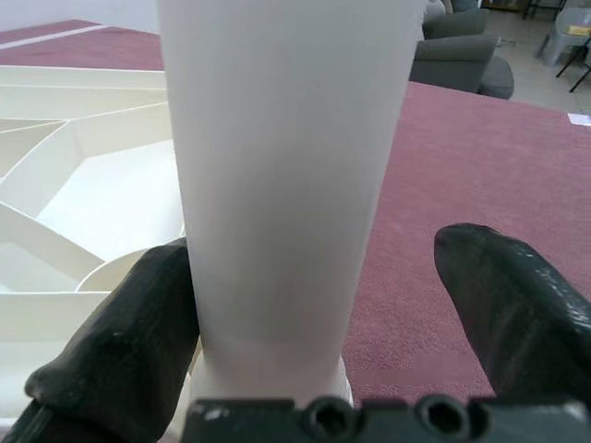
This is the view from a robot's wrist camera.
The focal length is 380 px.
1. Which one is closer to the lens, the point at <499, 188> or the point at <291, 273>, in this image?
the point at <291, 273>
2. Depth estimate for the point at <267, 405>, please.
~5.4 cm
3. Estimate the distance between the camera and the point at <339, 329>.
~8.5 cm
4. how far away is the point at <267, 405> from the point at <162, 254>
~4.0 cm
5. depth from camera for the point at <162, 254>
~7.9 cm
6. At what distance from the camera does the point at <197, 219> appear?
~6.8 cm
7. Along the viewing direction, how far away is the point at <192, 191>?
~6.6 cm
